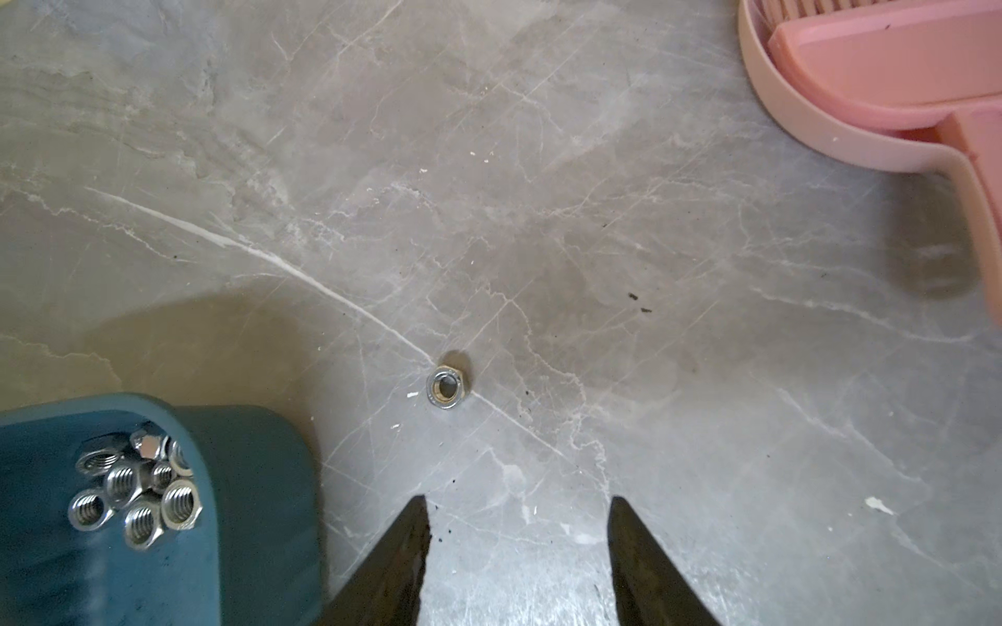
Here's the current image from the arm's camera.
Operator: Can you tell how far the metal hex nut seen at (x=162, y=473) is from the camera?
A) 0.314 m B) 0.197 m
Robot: B
